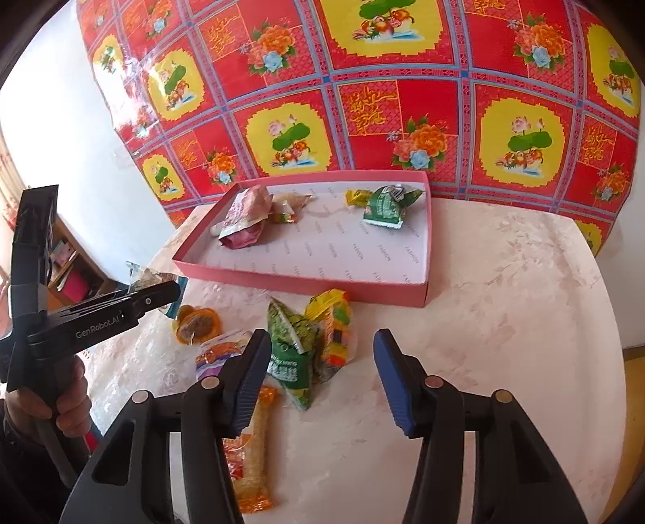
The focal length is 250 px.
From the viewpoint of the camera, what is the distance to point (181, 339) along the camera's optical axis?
0.655ft

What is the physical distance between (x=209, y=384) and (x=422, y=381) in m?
0.07

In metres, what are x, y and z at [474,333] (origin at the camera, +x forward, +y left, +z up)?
(0.158, -0.115, -0.048)

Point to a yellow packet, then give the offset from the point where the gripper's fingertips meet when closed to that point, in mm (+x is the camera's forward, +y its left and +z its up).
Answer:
(335, 327), offset (21, -6, 1)

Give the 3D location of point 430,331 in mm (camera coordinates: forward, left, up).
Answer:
(170, -81, -46)

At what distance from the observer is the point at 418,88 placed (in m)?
0.19

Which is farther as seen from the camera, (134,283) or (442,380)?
(134,283)

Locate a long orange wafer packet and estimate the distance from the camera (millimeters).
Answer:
(252,443), 125 millimeters

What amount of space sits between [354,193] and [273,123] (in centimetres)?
13.8

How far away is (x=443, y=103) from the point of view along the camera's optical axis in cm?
19.1

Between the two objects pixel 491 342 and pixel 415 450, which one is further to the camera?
pixel 491 342

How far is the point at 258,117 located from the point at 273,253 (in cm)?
17.9

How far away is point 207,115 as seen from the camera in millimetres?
273

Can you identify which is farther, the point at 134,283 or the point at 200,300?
the point at 200,300

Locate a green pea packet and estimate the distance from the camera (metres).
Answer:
(292, 355), 0.149 metres

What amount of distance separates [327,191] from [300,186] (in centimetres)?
4.1

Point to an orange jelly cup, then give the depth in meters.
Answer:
[198,325], 0.205 meters

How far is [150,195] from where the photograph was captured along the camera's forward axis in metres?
0.46

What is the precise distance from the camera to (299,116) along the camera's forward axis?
0.26 meters

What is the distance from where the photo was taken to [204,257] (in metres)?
0.30

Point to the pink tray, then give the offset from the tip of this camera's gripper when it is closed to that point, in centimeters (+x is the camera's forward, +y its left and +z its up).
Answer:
(302, 282), offset (7.2, 1.8, 2.6)

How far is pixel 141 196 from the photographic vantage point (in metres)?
0.47
